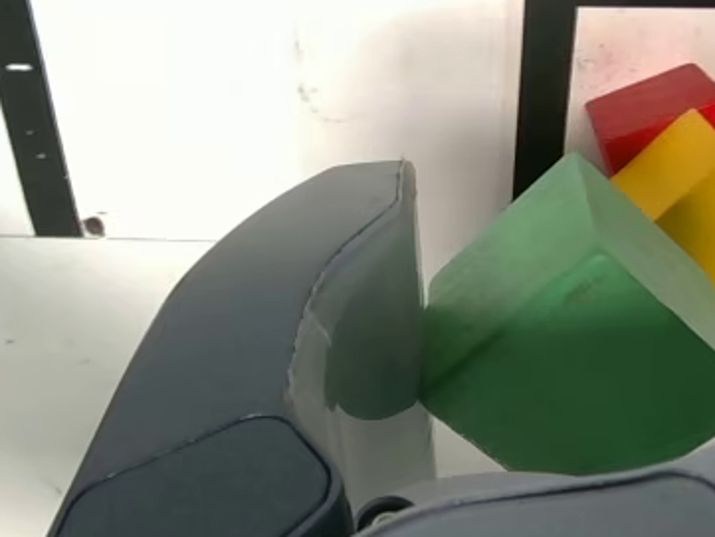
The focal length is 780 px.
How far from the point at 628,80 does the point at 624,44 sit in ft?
0.042

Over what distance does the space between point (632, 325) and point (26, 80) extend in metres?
0.248

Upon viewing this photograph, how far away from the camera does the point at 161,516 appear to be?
70mm

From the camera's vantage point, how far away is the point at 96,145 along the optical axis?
29.5 centimetres

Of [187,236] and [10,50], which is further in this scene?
[187,236]

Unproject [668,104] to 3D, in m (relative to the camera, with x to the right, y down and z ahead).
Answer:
(0.099, -0.053, 0.239)

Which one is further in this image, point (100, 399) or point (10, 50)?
point (100, 399)

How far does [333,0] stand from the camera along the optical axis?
0.854 feet

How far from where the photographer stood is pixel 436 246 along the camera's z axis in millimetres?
302

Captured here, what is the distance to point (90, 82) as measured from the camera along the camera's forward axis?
0.283 m

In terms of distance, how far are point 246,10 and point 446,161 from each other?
0.290ft

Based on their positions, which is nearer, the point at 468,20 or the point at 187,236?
the point at 468,20

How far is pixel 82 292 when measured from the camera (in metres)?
0.329

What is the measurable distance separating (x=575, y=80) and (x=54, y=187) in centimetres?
20.0

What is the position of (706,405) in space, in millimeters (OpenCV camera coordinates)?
(53, 21, 115)

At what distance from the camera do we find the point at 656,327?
0.112 metres

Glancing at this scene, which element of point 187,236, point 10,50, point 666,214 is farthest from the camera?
point 187,236

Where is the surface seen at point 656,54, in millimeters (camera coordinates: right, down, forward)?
(103, -74, 258)

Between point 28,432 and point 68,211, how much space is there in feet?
0.398

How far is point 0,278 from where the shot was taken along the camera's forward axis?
12.96 inches

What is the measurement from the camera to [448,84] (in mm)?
270

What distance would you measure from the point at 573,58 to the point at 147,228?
0.174 metres

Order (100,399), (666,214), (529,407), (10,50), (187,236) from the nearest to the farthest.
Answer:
(529,407) → (666,214) → (10,50) → (187,236) → (100,399)
